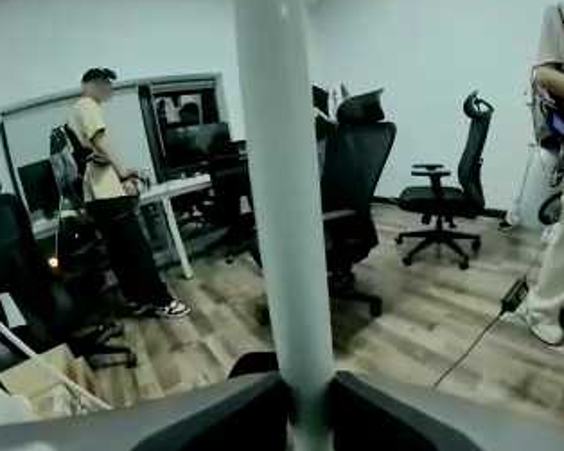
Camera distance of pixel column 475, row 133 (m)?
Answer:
1.492 m
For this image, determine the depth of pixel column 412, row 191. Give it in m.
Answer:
1.860 m
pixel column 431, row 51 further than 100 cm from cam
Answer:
Yes
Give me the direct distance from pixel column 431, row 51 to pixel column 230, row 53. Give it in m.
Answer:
2.107 m
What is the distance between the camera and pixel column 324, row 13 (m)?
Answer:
2.967 m
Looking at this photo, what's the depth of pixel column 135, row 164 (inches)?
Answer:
98.5 in
